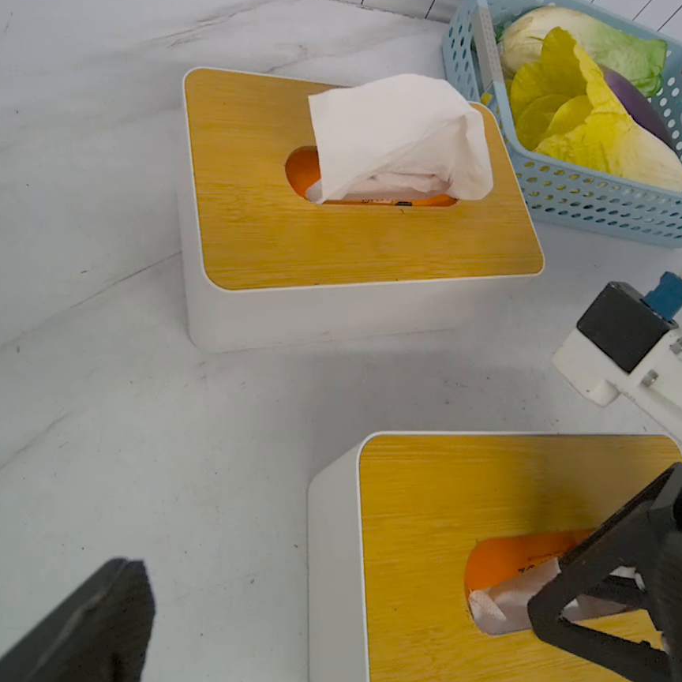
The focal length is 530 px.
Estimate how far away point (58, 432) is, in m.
0.277
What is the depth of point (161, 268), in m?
0.334
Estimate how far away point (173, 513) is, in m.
0.283
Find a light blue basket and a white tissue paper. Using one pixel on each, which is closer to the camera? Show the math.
Light blue basket: pixel (577, 198), depth ≈ 45.5 cm
White tissue paper: pixel (398, 129), depth ≈ 26.0 cm
Comparison: 26.0 < 45.5
Closer: white tissue paper
